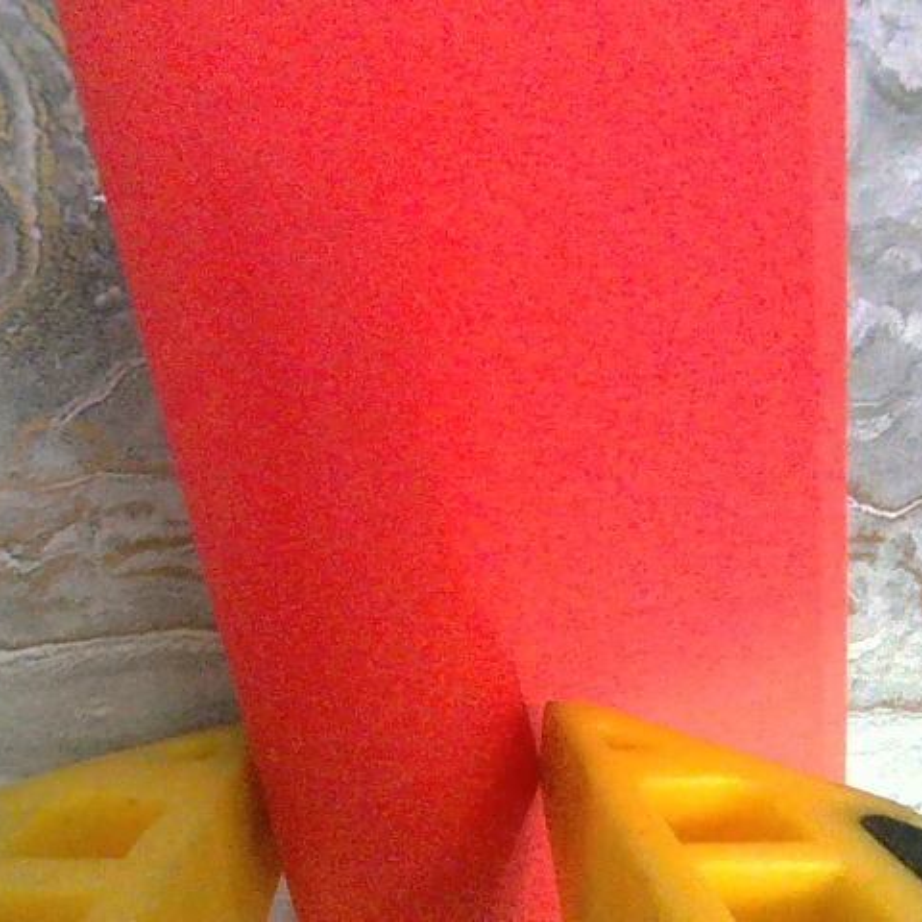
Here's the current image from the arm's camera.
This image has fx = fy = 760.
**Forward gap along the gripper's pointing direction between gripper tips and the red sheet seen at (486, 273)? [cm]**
Looks like 1.2 cm.

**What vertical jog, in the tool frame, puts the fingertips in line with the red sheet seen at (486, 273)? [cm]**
A correction of 5.5 cm up.

